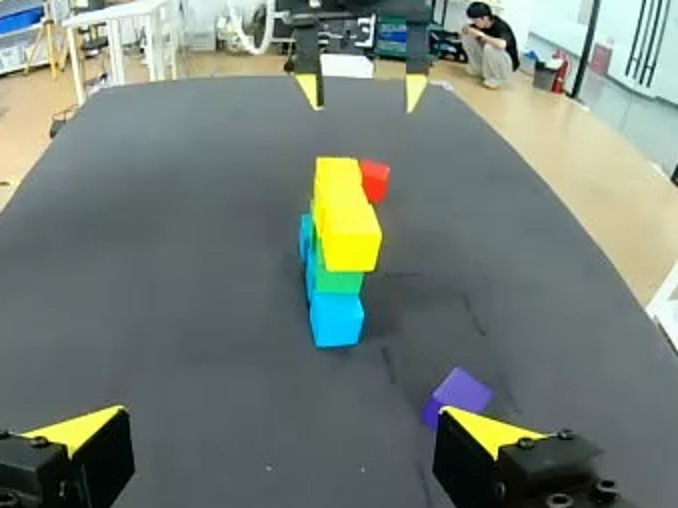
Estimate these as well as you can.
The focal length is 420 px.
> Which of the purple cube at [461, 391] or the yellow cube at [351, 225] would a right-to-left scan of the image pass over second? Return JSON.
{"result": "the yellow cube"}
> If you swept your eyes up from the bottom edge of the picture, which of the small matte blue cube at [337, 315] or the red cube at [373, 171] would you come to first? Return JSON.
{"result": "the small matte blue cube"}
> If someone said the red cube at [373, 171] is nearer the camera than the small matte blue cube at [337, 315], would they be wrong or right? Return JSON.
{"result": "wrong"}
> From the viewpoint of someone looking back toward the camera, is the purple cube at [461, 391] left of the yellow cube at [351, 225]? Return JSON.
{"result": "yes"}
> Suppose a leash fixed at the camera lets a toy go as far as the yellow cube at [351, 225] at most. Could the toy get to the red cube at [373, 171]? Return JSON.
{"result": "no"}
